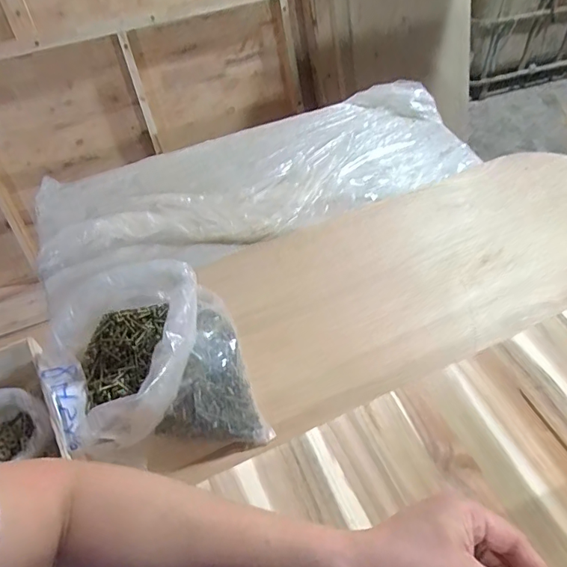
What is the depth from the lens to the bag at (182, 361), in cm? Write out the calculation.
Edge pixels: (49, 355), (241, 355)
Real span across the line of sight ≈ 21.3 cm
Span in the image = 241 − 49 = 192 px
Focal length ≈ 480 px
Depth = focal length × real span ÷ span in the image = 480 × 21.3 ÷ 192 = 53.2 cm
